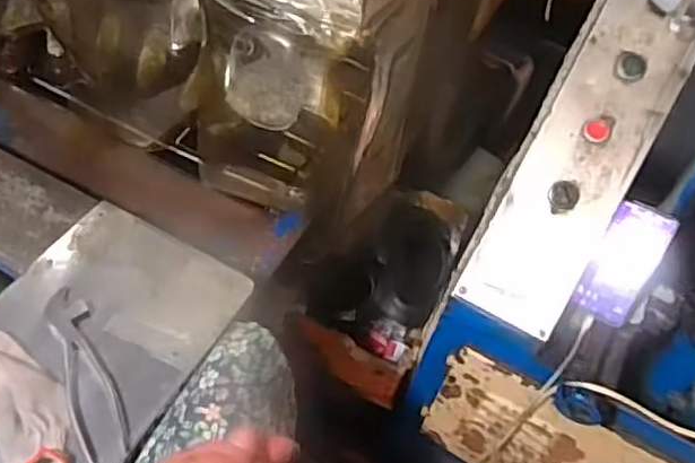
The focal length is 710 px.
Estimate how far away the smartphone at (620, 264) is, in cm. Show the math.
Edges: (652, 208), (597, 318)
True size across the view ≈ 16.0 cm
Size in pixels = √((652 - 597)² + (318 - 208)²) = 123 px
Distance = focal length × true size / size in pixels = 710 × 16.0 / 123 = 92.4 cm
